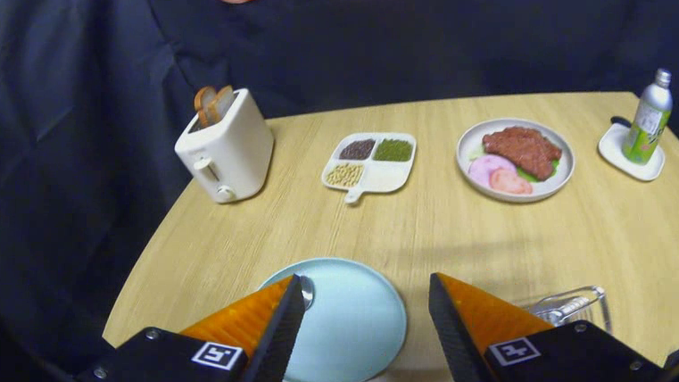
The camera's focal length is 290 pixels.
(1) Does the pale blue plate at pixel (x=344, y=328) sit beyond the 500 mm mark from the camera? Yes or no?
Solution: No.
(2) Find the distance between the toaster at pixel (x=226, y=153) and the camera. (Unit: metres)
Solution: 0.500
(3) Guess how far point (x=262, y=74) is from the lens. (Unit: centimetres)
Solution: 80.1
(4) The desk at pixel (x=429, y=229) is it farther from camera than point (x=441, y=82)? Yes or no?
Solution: No.
